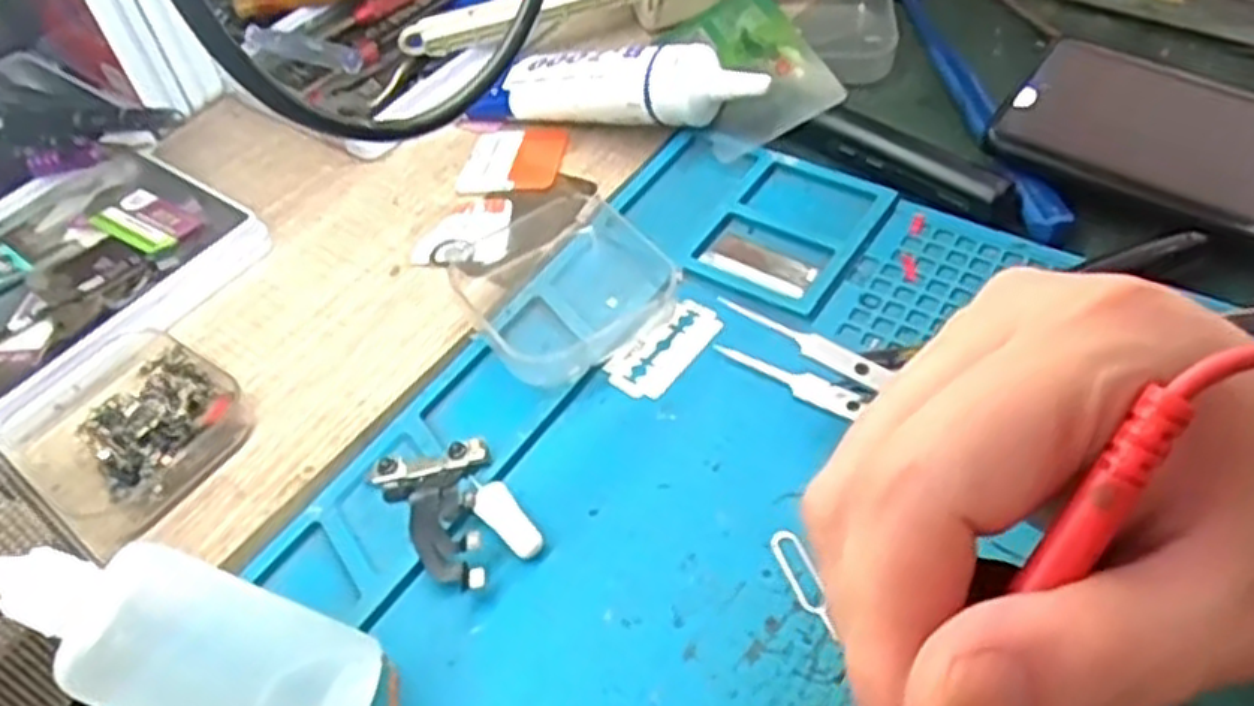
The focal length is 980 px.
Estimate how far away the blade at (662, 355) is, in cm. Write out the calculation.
Edges: (621, 391), (706, 306)
True size ≈ 3.9 cm
Size in pixels = √((706 - 621)² + (391 - 306)²) = 120 px
Distance = focal length · true size / size in pixels = 980 · 3.9 / 120 = 31.9 cm
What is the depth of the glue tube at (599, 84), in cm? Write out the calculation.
Edges: (491, 90), (768, 88)
True size ≈ 11.0 cm
Size in pixels = √((768 - 491)² + (90 - 88)²) = 277 px
Distance = focal length · true size / size in pixels = 980 · 11.0 / 277 = 38.9 cm
